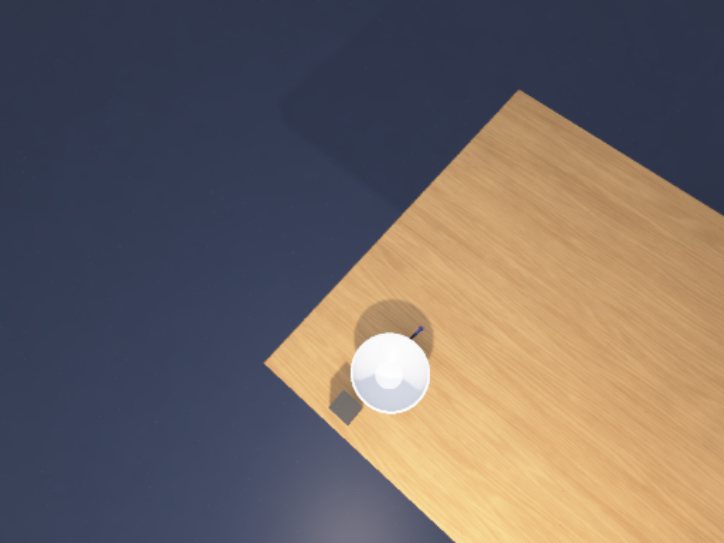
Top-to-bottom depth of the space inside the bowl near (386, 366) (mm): 35
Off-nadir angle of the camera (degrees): 20
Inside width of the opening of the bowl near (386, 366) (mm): 115
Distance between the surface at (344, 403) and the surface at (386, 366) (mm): 93
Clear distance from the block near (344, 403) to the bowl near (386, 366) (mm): 7
